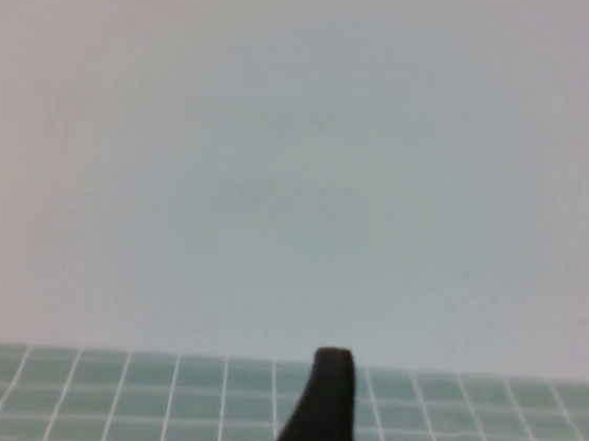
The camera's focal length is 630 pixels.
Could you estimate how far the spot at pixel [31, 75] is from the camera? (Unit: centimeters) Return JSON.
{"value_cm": 48.3}

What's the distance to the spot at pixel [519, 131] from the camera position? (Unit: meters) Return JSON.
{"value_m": 0.527}

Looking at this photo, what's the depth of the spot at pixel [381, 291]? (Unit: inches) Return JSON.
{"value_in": 23.1}

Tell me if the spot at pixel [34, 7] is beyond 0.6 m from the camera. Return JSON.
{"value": false}

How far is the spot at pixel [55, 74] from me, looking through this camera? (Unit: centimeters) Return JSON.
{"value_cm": 48.7}

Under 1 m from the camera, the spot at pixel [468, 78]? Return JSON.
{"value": true}

